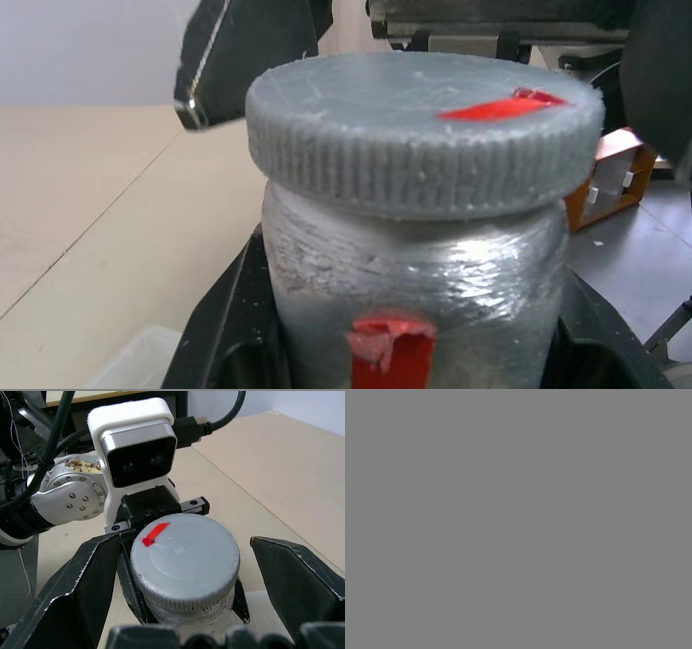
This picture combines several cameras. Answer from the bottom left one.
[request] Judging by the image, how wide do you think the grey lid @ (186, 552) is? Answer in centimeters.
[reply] 4.6
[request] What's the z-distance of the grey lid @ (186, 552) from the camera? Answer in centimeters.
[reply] 9.1
